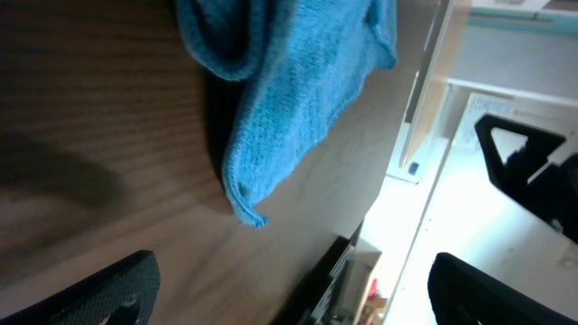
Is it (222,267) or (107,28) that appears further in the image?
(222,267)

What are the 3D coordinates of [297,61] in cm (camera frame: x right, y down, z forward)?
(0.3, -4.9, 14.1)

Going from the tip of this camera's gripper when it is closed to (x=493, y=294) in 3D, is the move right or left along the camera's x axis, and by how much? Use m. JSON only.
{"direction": "right", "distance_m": 0.048}

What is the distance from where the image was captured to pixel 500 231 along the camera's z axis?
2.995m

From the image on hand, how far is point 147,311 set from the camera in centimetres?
9.2

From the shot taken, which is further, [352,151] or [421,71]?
[421,71]

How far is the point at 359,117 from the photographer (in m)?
0.383

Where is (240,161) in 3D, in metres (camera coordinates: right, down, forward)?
(-0.025, -0.001, 0.145)

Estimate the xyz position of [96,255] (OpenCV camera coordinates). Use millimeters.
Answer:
(-73, 34, 108)

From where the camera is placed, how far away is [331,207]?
0.414 metres

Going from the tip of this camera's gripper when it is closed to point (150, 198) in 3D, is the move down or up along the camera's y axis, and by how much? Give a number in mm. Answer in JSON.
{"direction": "up", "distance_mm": 19}

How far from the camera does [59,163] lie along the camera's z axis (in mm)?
87

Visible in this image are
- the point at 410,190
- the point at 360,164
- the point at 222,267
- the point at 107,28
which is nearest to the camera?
the point at 107,28

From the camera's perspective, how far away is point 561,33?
7.913 feet

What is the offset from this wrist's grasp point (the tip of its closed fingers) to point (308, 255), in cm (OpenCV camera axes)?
(2.4, 9.0, 29.4)

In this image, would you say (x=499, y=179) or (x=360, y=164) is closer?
(x=499, y=179)

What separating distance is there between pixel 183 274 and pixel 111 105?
104 millimetres

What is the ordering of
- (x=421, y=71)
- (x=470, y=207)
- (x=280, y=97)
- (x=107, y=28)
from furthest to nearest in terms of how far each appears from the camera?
(x=470, y=207), (x=421, y=71), (x=280, y=97), (x=107, y=28)

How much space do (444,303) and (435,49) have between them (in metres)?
1.067

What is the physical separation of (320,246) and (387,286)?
374.4 cm

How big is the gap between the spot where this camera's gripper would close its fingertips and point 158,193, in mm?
67

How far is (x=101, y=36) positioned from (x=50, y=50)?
0.014 meters

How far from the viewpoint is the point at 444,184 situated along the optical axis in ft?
10.592

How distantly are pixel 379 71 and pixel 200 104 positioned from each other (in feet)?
1.064

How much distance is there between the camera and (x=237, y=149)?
13.8 centimetres

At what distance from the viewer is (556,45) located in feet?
7.981

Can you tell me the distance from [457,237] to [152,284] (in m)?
3.721
